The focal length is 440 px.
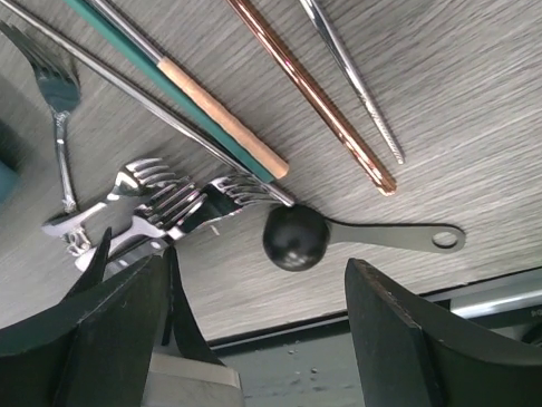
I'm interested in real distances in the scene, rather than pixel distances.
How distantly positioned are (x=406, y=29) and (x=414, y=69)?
1.6 centimetres

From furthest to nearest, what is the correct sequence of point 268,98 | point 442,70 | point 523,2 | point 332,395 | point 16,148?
point 332,395, point 16,148, point 268,98, point 442,70, point 523,2

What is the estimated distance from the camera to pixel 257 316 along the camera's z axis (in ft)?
1.074

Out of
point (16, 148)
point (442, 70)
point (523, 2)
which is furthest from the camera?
point (16, 148)

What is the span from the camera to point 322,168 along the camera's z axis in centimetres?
21.9

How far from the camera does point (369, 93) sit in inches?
7.28

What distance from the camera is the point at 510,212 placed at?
205 mm

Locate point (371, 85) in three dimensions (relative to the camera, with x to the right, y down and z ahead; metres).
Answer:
(0.042, -0.049, 0.184)

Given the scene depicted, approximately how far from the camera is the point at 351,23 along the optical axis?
6.68 inches

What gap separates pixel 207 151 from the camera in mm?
232

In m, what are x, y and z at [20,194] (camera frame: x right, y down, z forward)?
(-0.183, -0.006, 0.312)

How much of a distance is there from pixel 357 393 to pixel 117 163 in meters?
0.258

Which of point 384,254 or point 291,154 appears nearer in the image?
point 291,154

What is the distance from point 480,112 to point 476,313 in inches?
5.28

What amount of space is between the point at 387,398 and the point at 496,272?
0.159 metres

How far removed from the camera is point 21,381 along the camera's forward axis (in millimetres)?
61

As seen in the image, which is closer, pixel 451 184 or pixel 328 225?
pixel 451 184

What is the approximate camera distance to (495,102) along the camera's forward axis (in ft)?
0.570

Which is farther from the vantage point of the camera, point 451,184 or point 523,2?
point 451,184

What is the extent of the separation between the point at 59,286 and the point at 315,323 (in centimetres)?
23.8

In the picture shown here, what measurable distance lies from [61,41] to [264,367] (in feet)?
0.959

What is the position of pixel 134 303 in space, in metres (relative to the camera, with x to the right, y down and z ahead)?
(-0.036, 0.027, 0.115)

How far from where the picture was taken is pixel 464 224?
217 millimetres
